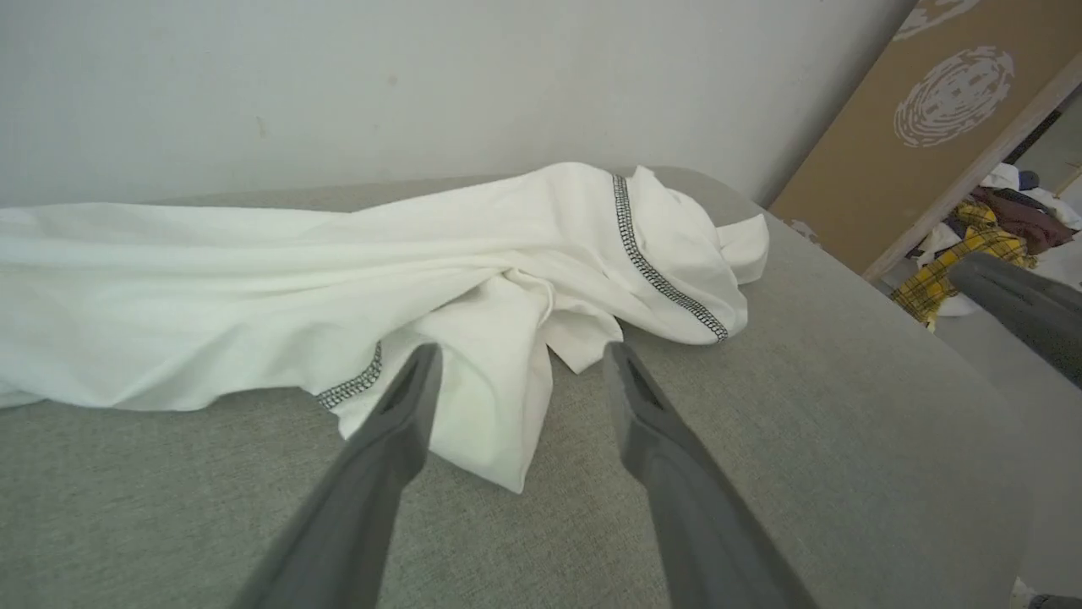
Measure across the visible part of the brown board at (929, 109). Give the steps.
Real span ≈ 21.7 cm
Opposite edges: (878, 60), (979, 156)
Apparent span = sqrt((979 - 878)^2 + (156 - 60)^2) = 139 px
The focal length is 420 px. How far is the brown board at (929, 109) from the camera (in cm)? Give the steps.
Distance from the camera = focal length * real span / apparent span = 420 * 21.7 / 139 = 65.6 cm
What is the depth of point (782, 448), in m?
0.237
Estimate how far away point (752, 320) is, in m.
0.321
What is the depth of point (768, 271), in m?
0.400
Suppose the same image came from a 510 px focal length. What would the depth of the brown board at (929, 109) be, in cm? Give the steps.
Distance from the camera = focal length * real span / apparent span = 510 * 21.7 / 139 = 79.6 cm
